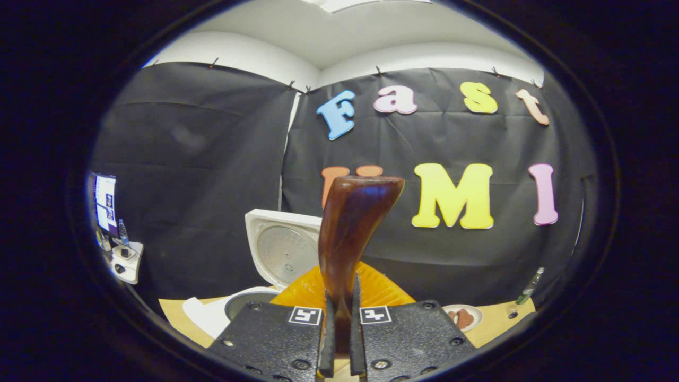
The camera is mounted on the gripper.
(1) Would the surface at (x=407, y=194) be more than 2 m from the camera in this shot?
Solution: no
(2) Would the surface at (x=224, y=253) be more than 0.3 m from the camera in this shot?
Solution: yes
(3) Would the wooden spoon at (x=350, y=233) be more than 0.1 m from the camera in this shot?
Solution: no
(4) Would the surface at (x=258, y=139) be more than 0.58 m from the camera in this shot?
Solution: yes
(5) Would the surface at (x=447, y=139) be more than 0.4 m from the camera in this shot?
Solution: yes
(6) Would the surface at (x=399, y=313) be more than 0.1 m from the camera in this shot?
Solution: no
